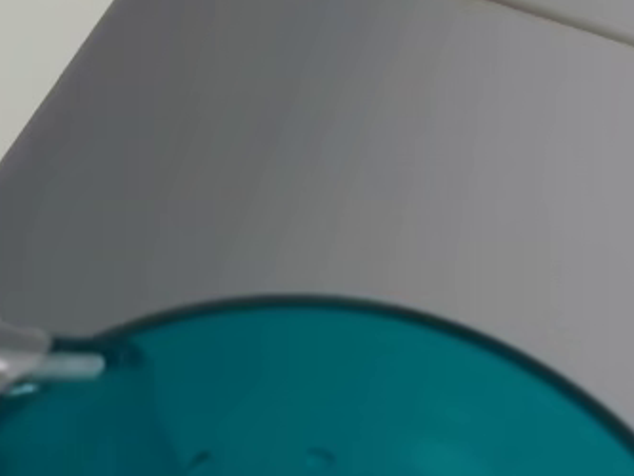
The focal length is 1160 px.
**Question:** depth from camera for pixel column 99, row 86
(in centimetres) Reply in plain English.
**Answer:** From where the picture was taken, pixel column 99, row 86 is about 47.4 centimetres away.

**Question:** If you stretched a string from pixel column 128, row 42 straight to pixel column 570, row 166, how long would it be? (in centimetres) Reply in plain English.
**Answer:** Measured in 3D, the distance from pixel column 128, row 42 to pixel column 570, row 166 is 18.6 centimetres.

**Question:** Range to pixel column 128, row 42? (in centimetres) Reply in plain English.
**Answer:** From where the picture was taken, pixel column 128, row 42 is about 48.2 centimetres away.

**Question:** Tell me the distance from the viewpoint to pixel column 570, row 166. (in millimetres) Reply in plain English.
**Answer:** Pixel column 570, row 166 sits 439 millimetres from the camera.

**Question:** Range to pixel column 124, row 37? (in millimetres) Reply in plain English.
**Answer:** From the viewpoint of this photo, pixel column 124, row 37 is 484 millimetres away.

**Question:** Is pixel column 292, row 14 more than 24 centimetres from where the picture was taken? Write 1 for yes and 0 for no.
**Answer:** 1

